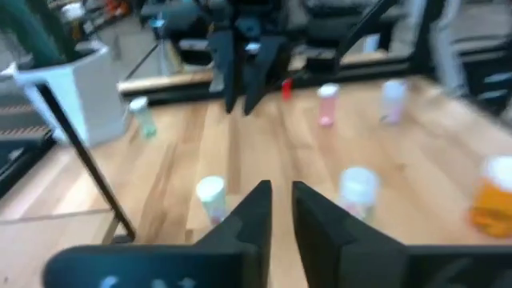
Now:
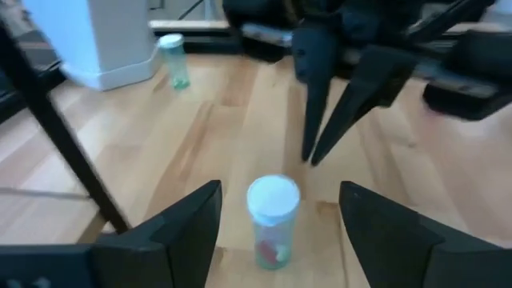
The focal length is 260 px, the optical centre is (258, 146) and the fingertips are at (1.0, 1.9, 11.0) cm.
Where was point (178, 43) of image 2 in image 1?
[144, 104]
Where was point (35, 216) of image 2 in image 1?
[74, 229]
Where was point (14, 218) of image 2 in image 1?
[62, 233]
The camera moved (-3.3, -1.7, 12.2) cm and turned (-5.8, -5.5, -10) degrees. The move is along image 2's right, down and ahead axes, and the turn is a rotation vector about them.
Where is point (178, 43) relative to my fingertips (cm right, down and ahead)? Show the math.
Same point in image 1: (144, 104)
Lens distortion: small
With the camera's turn undone = (144, 104) rotated by (5.8, 5.5, 10) degrees = (181, 62)
Disparity in y = 62 - 43 = 19 px
Pixels from centre = 62 - 146 = -84 px
Depth = (focal length * move down - pixels from centre * move ahead) / disparity = (260 * (-1.7) - (-84) * 12.2) / 19 = (-442 - (-1024.8)) / 19 = 582.8 / 19 = 30.7 cm
Right of the camera = (x - centre x) * depth / focal length = (178 - 258) * 30.7 / 260 = -9.4 cm
Down from the camera = (y - centre y) * depth / focal length = (43 - 146) * 30.7 / 260 = -12.2 cm
From the fingertips = (right, down, depth) - fingertips = (-9.4, -12.2, 30.7) - (1.0, 1.9, 11.0) = (-10.4, -14.1, 19.7) cm
Would the fingertips close on that exact spot? no
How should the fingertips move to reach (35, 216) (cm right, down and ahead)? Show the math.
Same point in image 1: (74, 229)
Lens distortion: small
With the camera's turn undone = (74, 229) rotated by (5.8, 5.5, 10) degrees = (104, 169)
Disparity in x = 104 - 35 = 69 px
Pixels from centre = 104 - 258 = -154 px
Depth = (focal length * move right - pixels from centre * move ahead) / disparity = (260 * (-3.3) - (-154) * 12.2) / 69 = (-858 - (-1878.8)) / 69 = 1020.8 / 69 = 14.8 cm
Right of the camera: about -12.9 cm
Down from the camera: about 4.0 cm
From the fingertips = (right, down, depth) - fingertips = (-12.9, 4.0, 14.8) - (1.0, 1.9, 11.0) = (-13.9, 2.1, 3.8) cm
Would the fingertips close on that exact spot? no
